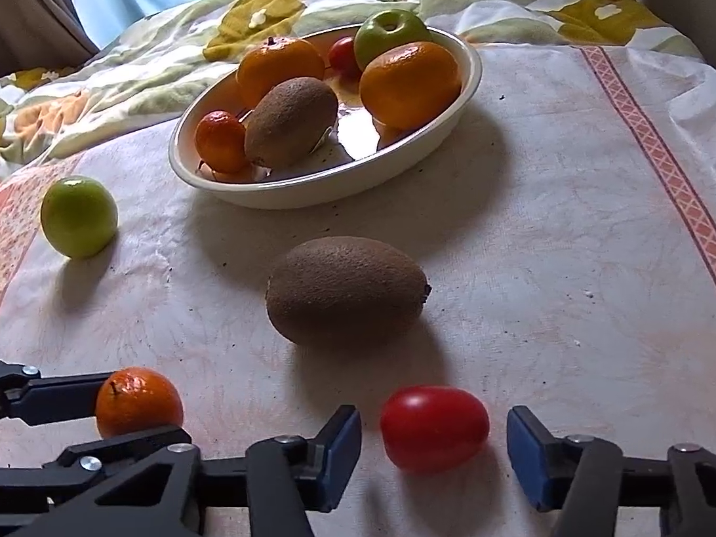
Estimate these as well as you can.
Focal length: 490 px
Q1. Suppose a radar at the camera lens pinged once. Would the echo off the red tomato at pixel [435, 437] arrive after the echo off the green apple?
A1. no

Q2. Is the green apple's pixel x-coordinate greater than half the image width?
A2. no

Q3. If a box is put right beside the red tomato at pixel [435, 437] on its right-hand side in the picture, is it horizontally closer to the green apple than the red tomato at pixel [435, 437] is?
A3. no

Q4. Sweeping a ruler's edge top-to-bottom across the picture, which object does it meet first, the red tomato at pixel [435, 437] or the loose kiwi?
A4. the loose kiwi

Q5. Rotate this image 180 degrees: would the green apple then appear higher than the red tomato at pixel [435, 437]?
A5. no

